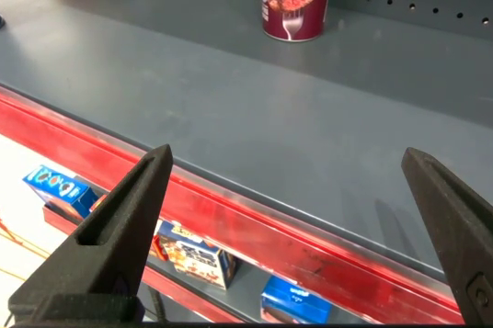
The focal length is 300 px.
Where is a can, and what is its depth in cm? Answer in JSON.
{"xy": [292, 16], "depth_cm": 29.5}
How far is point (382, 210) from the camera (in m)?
0.176
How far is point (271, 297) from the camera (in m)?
0.406
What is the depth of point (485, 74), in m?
0.263
